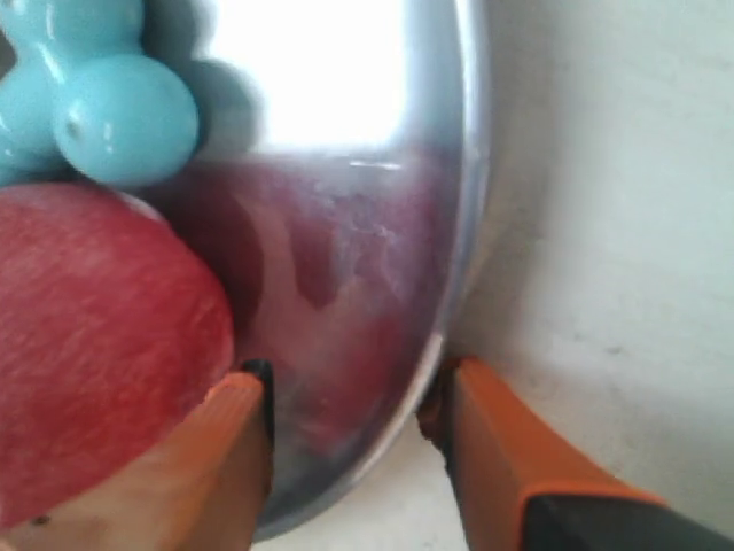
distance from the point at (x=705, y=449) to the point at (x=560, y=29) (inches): 3.5
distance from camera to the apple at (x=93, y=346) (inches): 4.3
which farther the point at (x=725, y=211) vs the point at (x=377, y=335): point at (x=377, y=335)
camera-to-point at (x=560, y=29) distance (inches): 4.1
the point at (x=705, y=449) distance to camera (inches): 4.5
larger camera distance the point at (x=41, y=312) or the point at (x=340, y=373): point at (x=340, y=373)
